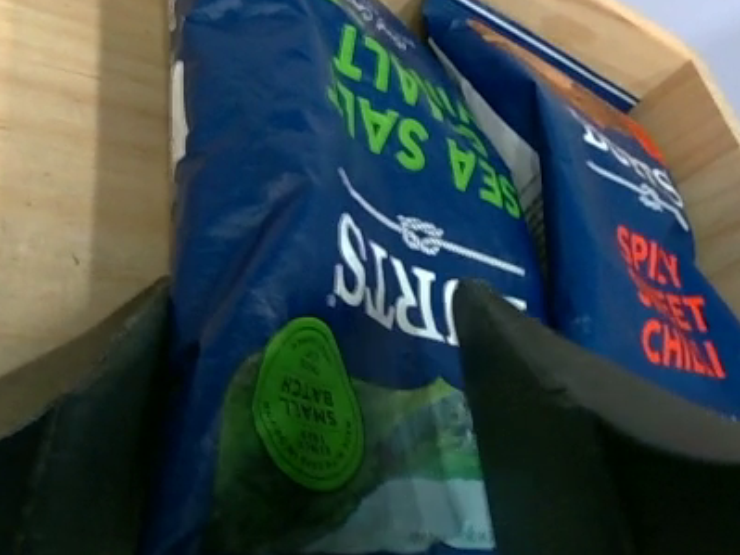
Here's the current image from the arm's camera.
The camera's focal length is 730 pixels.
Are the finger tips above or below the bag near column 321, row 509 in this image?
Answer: above
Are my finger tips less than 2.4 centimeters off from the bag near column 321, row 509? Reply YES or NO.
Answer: NO
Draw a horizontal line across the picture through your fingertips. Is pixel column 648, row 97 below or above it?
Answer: above
